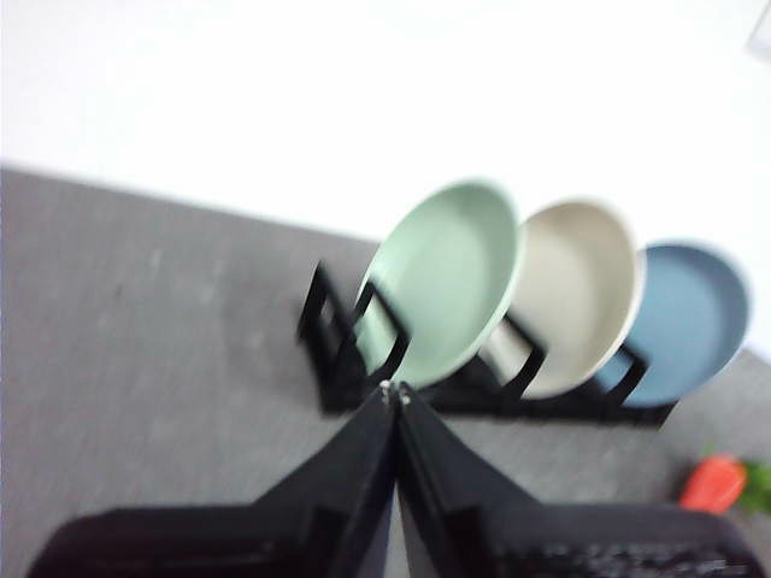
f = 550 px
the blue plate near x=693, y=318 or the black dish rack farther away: The blue plate
